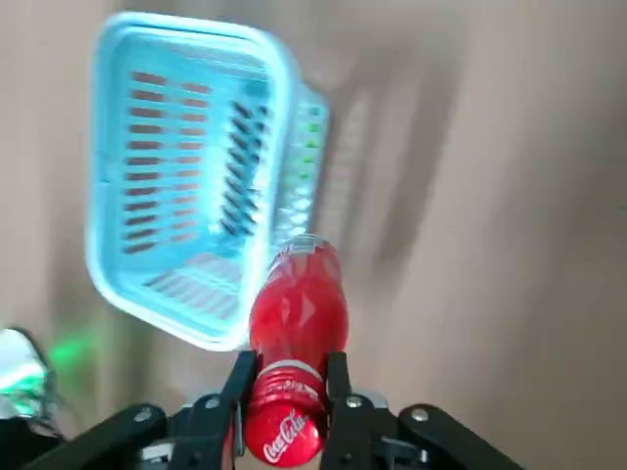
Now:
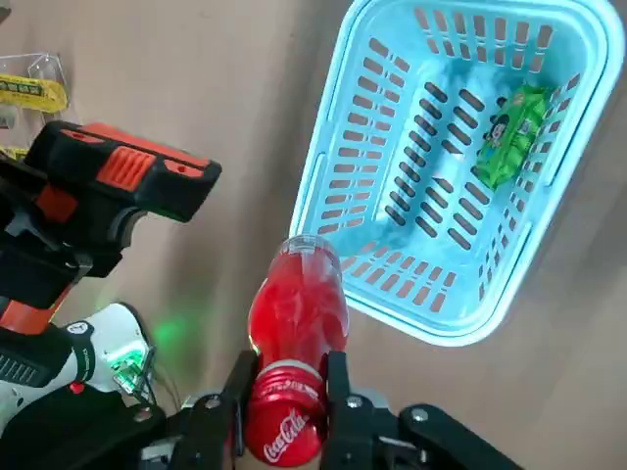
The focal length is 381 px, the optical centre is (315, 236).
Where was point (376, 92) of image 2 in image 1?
[165, 117]
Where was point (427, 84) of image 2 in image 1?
[233, 103]
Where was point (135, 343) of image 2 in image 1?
[30, 367]
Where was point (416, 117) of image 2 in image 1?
[231, 134]
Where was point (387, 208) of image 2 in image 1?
[221, 220]
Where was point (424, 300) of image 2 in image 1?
[219, 307]
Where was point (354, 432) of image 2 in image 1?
on the gripper
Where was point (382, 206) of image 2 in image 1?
[215, 218]
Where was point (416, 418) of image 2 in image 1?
on the gripper
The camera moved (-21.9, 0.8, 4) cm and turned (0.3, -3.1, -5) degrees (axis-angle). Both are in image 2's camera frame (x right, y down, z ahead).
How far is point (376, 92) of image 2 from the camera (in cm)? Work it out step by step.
Same point in image 1: (165, 117)
Lens distortion: small
Without the rotation = (165, 117) rotated by (-0.3, 3.1, 5) degrees = (199, 110)
Shift in x = 199 - 376 = -177 px
Pixels from centre = 199 - 315 = -116 px
Depth = (focal length * move right - pixels from centre * move ahead) / shift = (381 * (-21.9) - (-116) * 4) / (-177) = (-8343.9 - (-464)) / (-177) = -7879.9 / (-177) = 44.5 cm
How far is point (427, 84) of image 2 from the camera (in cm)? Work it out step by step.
Same point in image 1: (233, 103)
Lens distortion: small
Without the rotation = (233, 103) rotated by (-0.3, 3.1, 5) degrees = (266, 101)
Shift in x = 266 - 427 = -161 px
Pixels from centre = 266 - 315 = -49 px
Depth = (focal length * move right - pixels from centre * move ahead) / shift = (381 * (-21.9) - (-49) * 4) / (-161) = (-8343.9 - (-196)) / (-161) = -8147.9 / (-161) = 50.6 cm
